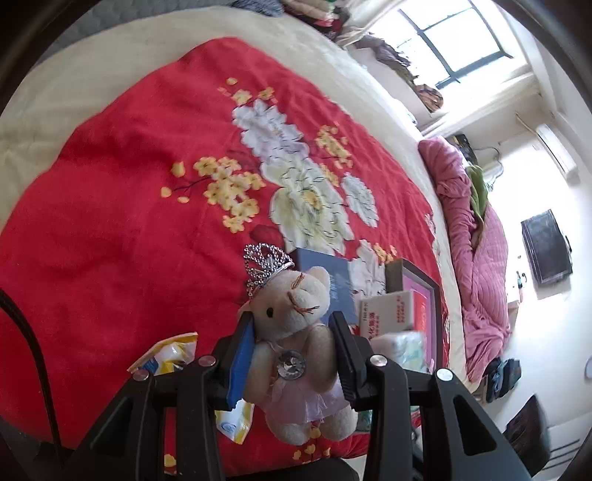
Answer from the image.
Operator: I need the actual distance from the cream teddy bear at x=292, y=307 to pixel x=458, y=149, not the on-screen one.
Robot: ~344.0 cm
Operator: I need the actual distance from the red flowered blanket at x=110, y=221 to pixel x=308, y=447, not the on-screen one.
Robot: ~32.3 cm
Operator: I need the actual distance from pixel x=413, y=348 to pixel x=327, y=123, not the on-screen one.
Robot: ~45.6 cm
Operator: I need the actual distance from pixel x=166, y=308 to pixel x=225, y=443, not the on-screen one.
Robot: ~14.2 cm
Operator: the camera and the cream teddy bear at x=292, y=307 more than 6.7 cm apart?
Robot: Yes
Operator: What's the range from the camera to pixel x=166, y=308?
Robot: ~17.0 cm
